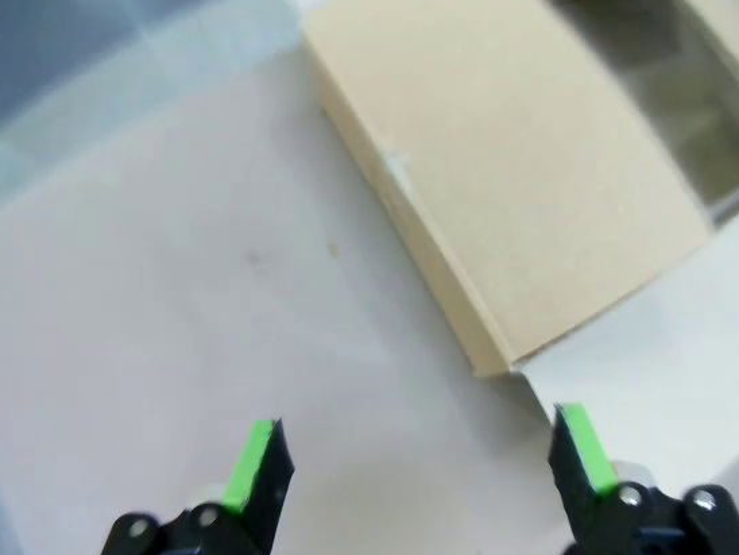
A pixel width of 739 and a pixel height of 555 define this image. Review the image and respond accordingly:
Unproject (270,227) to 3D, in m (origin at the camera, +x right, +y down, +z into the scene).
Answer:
(-0.076, -0.038, 0.366)

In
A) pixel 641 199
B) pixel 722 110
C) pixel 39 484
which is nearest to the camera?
pixel 641 199

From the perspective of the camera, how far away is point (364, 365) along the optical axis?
1.127 feet

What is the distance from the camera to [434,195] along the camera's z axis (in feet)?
0.839

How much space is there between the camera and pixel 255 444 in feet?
0.410

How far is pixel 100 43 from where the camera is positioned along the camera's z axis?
143.0 centimetres

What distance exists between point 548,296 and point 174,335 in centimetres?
26.6

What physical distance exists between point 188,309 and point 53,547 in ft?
0.815

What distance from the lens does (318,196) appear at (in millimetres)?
371

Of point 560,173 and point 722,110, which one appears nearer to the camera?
point 560,173

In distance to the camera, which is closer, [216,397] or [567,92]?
[567,92]

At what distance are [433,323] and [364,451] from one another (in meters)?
0.104

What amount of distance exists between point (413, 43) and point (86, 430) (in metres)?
0.367

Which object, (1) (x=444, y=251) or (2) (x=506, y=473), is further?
(2) (x=506, y=473)

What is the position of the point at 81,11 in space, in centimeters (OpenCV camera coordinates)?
(-111.9, -102.2, 145.9)

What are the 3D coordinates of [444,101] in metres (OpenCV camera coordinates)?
(0.041, -0.097, 0.257)

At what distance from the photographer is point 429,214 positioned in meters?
0.256

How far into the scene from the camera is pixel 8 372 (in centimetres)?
34.3

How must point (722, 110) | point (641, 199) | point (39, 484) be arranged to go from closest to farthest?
point (641, 199), point (39, 484), point (722, 110)

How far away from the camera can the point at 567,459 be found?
117 mm

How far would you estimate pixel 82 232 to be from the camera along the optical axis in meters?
0.369

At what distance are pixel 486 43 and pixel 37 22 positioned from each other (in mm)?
2072

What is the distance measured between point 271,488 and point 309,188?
28.1 cm
